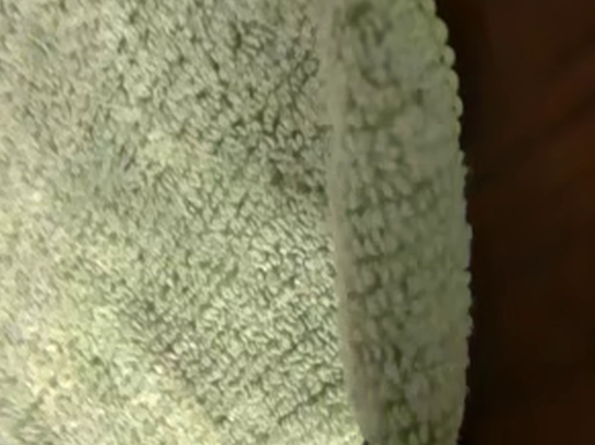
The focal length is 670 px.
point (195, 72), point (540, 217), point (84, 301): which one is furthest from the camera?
point (84, 301)

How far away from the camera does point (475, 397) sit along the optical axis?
3.41 inches

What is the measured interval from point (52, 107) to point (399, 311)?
0.220 ft

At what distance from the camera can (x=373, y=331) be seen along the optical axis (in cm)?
8.3

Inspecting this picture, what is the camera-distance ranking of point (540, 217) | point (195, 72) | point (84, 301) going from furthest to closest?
point (84, 301) > point (195, 72) > point (540, 217)

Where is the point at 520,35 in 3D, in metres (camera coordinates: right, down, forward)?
(0.023, -0.020, 0.066)

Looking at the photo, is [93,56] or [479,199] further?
[93,56]

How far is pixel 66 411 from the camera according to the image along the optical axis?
15.0cm

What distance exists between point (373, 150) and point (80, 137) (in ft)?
0.180

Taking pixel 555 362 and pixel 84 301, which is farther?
pixel 84 301

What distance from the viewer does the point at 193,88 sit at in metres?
0.094

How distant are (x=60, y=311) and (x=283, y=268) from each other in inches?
2.33

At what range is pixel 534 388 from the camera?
81mm

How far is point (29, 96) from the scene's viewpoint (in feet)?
0.379

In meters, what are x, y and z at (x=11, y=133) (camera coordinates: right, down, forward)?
(-0.048, -0.015, 0.122)

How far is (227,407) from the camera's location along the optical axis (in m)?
0.113

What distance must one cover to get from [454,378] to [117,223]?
0.206 ft

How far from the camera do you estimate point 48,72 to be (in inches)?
4.35

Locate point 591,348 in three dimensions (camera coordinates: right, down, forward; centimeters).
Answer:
(3.5, 1.5, 7.4)

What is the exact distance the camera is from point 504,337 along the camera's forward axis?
81mm

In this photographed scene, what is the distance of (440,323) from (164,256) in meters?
0.050

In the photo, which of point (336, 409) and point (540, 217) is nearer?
point (540, 217)

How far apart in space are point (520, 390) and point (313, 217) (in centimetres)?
3.5
